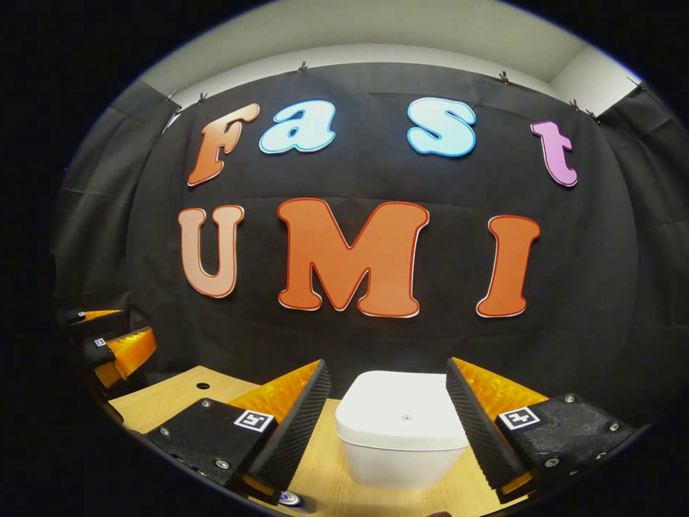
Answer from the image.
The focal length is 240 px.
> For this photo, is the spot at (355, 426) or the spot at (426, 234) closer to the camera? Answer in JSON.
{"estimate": "spot at (355, 426)"}
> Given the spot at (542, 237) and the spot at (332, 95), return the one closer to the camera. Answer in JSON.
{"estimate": "spot at (542, 237)"}
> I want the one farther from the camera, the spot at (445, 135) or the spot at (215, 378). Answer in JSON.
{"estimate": "spot at (215, 378)"}
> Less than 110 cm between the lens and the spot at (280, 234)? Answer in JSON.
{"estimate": true}
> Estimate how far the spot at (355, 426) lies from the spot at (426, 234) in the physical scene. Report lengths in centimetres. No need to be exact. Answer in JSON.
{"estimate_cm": 43}
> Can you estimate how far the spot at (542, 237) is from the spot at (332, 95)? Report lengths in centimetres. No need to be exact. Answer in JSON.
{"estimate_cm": 72}
